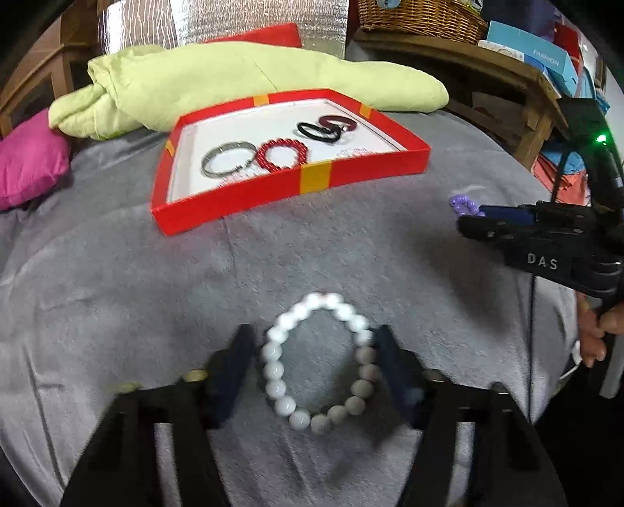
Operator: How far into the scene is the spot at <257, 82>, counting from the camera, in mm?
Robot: 304 millimeters.
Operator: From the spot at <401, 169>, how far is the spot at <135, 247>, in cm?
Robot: 25.1 centimeters.
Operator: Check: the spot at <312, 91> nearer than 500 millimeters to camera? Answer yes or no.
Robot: Yes.
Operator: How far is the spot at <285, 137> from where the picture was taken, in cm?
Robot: 25.6 centimeters.
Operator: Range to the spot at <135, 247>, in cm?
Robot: 15.7 centimeters.
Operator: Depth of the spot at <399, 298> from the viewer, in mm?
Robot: 133 millimeters.
